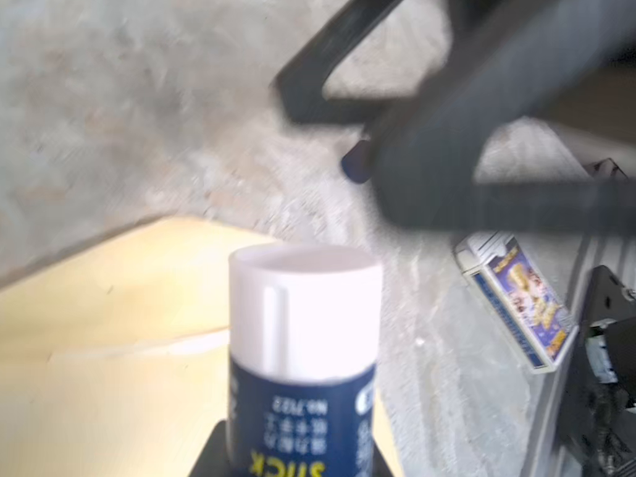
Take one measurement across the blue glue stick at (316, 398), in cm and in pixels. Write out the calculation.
Actual size ~ 2.2 cm
Endpoints: (229, 397), (374, 399)
Apparent size = sqrt((374 - 229)**2 + (399 - 397)**2) = 145 px
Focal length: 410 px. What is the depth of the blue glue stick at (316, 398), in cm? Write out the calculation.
Depth = focal length * actual size / apparent size = 410 * 2.2 / 145 = 6.2 cm
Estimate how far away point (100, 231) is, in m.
0.227
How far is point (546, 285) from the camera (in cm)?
35.4
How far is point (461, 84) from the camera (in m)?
0.055
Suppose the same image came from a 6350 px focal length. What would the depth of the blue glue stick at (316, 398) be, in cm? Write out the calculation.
Depth = focal length * actual size / apparent size = 6350 * 2.2 / 145 = 96.3 cm
